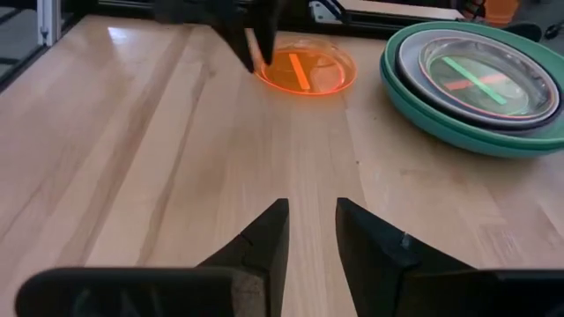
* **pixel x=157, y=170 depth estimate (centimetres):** 28
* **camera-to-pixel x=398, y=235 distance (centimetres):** 7
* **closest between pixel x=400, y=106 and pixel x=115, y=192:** pixel x=115, y=192
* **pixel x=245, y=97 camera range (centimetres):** 37
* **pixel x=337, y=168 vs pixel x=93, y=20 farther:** pixel x=93, y=20
